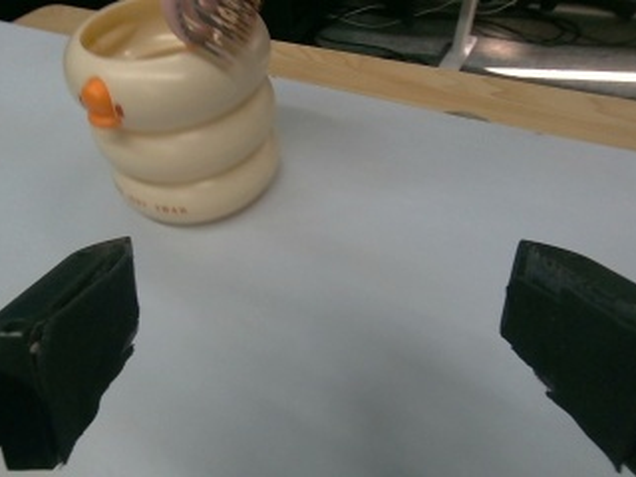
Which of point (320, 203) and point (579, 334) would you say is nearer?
point (579, 334)

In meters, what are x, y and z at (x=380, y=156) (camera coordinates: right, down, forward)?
(0.040, -0.054, 0.286)

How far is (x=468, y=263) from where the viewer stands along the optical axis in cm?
22.8

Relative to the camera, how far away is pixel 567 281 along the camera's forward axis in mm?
78

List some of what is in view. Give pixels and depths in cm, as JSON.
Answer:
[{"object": "holder", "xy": [171, 120], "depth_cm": 18.7}]

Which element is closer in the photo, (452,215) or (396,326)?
(396,326)

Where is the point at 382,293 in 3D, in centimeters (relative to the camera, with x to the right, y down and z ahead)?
(3.1, 2.7, 21.6)

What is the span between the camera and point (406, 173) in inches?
10.78

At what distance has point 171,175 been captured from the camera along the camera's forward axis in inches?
8.34

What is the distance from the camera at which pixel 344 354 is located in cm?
19.5

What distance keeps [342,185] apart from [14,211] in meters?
0.208

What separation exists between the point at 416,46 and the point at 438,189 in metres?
1.572

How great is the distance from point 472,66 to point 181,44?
1.530 meters

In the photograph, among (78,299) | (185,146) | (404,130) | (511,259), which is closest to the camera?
(78,299)

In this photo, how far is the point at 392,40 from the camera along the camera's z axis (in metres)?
1.676

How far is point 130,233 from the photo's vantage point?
0.243 m

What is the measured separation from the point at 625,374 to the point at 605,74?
5.802ft

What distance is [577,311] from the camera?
7.6 centimetres
